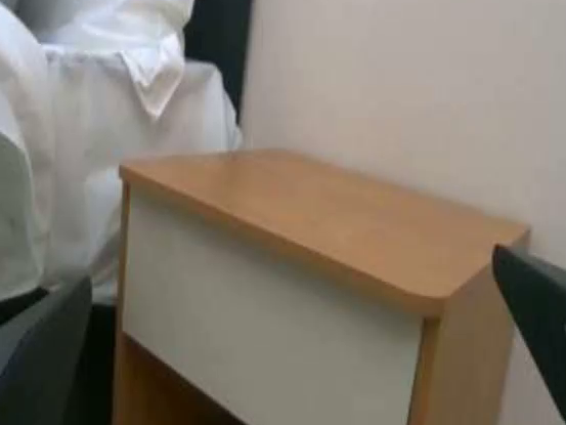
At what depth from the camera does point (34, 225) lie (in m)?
0.48

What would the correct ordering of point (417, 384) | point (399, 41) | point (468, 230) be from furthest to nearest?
point (399, 41), point (468, 230), point (417, 384)

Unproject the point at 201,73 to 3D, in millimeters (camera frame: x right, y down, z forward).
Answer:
(-135, -171, 815)

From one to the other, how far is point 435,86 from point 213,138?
1.141 ft

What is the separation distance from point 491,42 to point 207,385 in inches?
18.90

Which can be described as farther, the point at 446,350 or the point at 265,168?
the point at 265,168

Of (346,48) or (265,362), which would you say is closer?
(265,362)

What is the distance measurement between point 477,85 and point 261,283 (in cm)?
38.0

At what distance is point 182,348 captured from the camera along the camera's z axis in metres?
0.56

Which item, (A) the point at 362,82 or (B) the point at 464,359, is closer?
(B) the point at 464,359

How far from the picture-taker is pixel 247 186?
0.58 metres

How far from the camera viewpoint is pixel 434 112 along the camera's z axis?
0.71 metres

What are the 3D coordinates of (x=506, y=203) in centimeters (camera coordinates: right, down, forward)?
(28.7, -0.9, 65.9)

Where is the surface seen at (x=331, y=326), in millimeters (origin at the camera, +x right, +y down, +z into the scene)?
(41, 74, 436)

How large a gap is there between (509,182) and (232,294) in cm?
38.5

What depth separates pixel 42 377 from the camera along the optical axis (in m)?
0.10

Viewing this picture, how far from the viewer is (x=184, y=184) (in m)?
0.54

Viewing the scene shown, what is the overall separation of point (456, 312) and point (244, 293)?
0.20 metres

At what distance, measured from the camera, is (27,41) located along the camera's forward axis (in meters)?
0.49

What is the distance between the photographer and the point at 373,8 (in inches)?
29.47

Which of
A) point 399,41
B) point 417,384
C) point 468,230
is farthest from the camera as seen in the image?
point 399,41

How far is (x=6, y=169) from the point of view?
0.44 m

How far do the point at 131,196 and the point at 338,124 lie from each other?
0.35 meters
